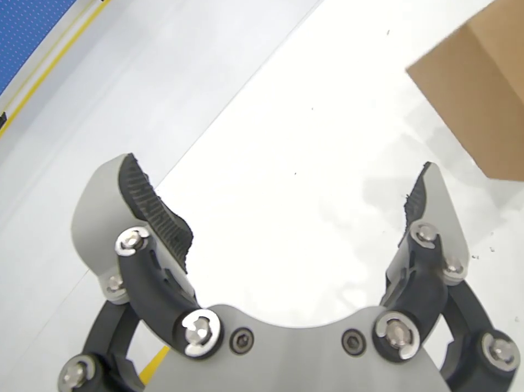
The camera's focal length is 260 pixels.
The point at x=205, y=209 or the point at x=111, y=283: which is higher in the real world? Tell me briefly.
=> It's the point at x=111, y=283.
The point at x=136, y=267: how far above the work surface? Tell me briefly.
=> It's 12.3 inches up.
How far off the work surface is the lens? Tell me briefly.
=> It's 14.7 inches up.
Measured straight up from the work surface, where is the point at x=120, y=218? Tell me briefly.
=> Its height is 12.3 inches.
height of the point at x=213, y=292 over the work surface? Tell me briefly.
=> Its height is 0.0 inches.
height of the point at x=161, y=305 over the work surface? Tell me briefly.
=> Its height is 12.3 inches.
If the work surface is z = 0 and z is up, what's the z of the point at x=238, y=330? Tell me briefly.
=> It's 12.2 inches up.
